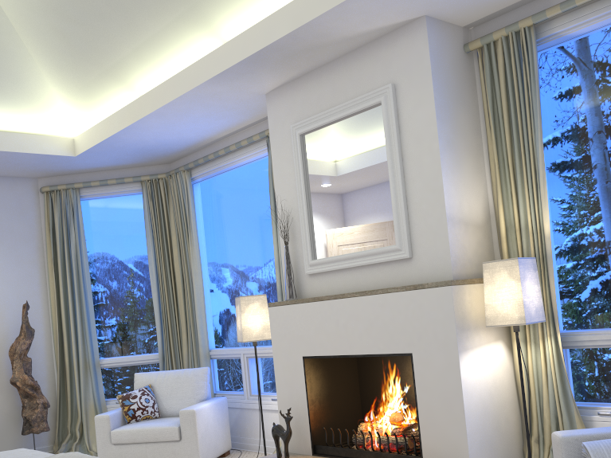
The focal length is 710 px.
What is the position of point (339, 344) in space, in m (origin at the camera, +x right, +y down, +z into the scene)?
(0.20, 0.67, 4.04)

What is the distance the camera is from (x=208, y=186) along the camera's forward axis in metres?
6.06

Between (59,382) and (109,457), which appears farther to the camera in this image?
(59,382)

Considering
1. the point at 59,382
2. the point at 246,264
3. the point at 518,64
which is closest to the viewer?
the point at 518,64

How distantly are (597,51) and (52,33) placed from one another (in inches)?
135

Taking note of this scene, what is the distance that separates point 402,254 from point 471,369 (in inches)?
28.2

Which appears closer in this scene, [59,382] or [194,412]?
[194,412]

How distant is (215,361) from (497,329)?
289 centimetres

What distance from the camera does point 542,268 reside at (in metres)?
3.56

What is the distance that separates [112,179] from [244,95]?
2.10 m

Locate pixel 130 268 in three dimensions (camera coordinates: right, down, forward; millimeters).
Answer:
(-1589, 361, 6353)

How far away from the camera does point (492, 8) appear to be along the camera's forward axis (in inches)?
148

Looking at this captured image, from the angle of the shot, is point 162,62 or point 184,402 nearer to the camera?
point 162,62

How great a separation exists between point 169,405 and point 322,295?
1785mm

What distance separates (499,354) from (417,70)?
154 cm

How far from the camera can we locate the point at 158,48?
15.3 ft

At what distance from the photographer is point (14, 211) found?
621 cm

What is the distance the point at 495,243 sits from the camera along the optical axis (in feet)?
12.6

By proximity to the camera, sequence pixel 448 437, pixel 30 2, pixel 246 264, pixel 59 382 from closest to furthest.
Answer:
1. pixel 448 437
2. pixel 30 2
3. pixel 246 264
4. pixel 59 382

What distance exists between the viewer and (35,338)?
241 inches

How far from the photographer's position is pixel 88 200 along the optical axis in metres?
6.44

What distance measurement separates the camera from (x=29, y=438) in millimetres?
5939

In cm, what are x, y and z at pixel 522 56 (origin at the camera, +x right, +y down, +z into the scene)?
(109, -86, 368)
